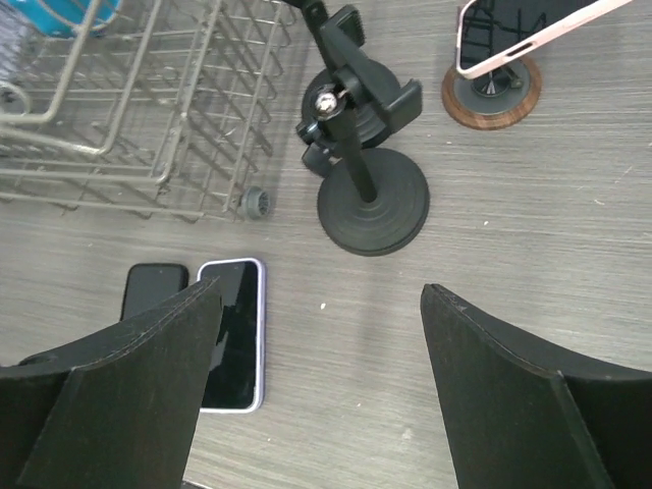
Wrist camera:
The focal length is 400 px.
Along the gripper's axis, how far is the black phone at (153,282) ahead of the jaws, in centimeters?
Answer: 16.4 cm.
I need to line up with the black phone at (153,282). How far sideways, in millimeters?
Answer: 189 mm left.
